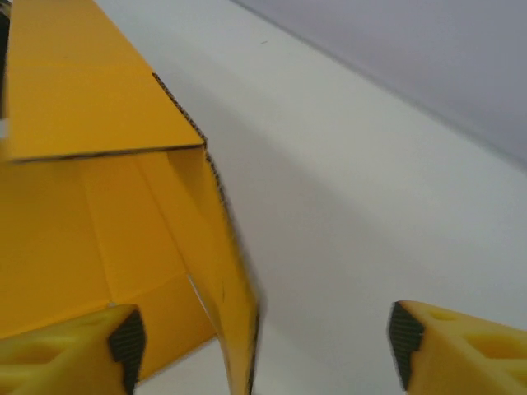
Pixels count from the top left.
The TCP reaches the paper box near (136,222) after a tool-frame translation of 0.107 m left, 0.061 m down and 0.158 m forward.
